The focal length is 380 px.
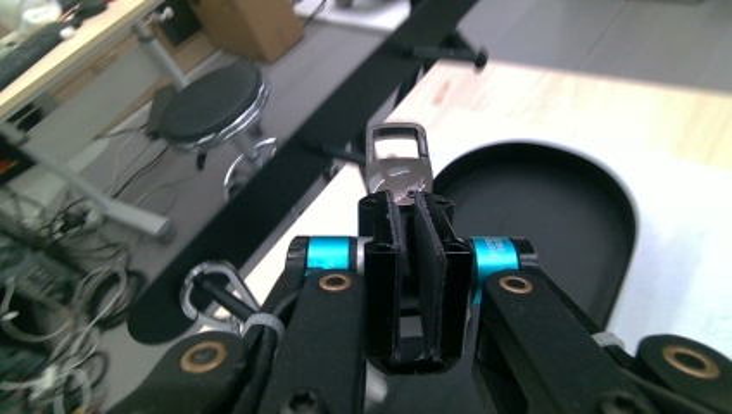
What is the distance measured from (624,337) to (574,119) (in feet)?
0.76

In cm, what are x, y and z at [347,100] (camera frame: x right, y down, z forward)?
(-0.8, -4.6, 16.0)

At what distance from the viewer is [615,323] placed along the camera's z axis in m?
0.25

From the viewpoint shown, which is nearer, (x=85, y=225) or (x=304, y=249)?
(x=304, y=249)

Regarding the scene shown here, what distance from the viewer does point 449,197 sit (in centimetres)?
34.6

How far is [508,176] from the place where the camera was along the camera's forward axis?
1.117 feet

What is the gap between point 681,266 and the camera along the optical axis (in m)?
0.26

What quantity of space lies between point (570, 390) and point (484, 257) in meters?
0.04

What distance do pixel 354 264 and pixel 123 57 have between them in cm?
179.1

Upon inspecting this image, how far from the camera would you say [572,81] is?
42.0cm

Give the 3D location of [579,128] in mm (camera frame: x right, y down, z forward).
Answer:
(215, -80, 376)

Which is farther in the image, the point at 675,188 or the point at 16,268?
the point at 16,268

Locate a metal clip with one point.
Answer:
(397, 164)

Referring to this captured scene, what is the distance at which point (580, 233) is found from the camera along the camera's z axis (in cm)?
29.0

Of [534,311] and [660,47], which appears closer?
[534,311]

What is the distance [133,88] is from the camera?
1.53m

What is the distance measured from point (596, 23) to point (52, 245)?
222.4cm

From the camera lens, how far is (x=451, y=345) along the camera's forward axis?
8.4cm
